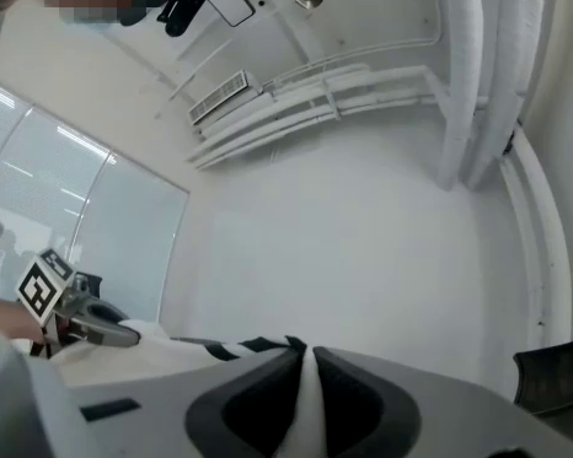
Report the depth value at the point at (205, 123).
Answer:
208.9 centimetres
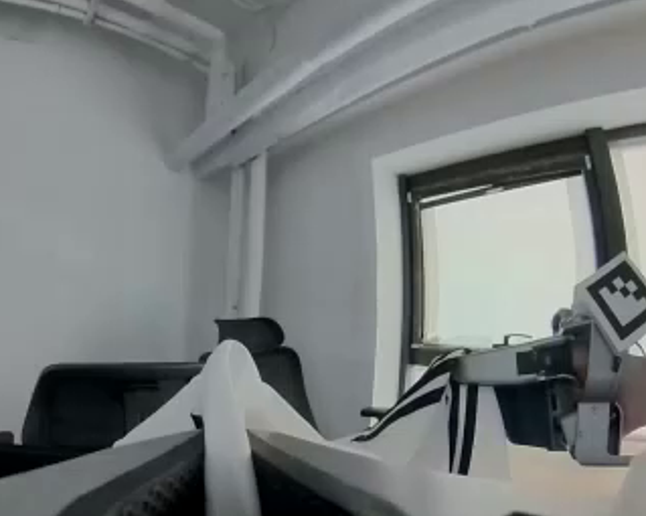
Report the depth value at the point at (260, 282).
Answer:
169.2 centimetres
